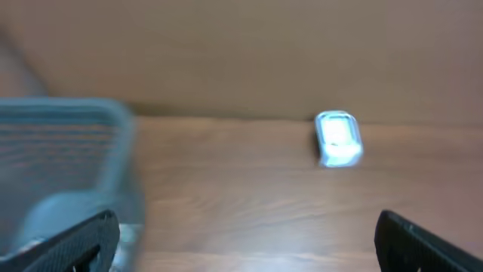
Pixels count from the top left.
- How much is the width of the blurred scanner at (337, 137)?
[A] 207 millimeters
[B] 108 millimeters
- [B] 108 millimeters
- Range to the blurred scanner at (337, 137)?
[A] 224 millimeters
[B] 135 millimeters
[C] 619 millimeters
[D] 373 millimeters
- [C] 619 millimeters
